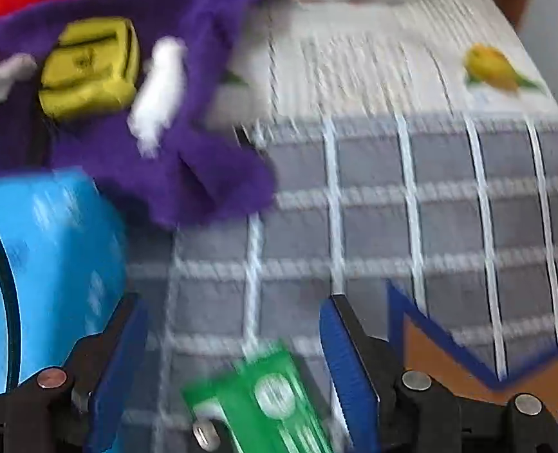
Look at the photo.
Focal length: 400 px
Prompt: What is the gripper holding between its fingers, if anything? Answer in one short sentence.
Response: The gripper doesn't appear to be holding anything.

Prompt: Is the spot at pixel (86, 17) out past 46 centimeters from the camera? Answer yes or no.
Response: No.

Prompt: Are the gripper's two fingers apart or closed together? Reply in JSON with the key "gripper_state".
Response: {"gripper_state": "apart"}

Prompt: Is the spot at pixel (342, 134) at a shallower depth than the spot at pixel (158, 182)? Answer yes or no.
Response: No.

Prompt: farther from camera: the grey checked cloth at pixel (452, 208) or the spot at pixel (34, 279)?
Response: The grey checked cloth.

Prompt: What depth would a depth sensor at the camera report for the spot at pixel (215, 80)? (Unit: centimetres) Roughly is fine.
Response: 25 centimeters.

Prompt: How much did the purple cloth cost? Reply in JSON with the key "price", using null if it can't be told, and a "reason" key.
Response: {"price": null, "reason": "The photo does not show what the purple cloth cost."}

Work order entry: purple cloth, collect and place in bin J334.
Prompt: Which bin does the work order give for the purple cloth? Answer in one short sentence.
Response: The work order gives bin J334.

